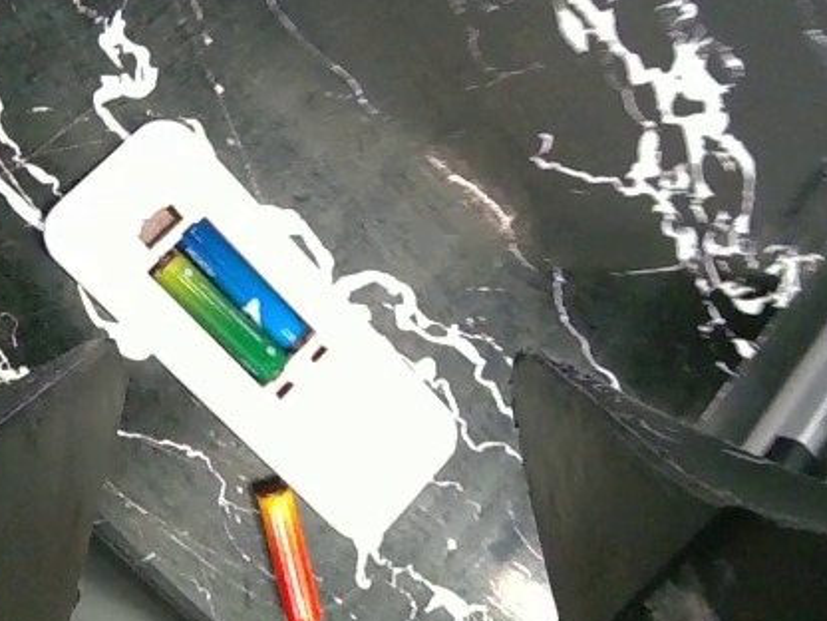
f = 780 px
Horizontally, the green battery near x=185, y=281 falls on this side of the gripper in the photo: left
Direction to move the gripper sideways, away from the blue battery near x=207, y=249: right.
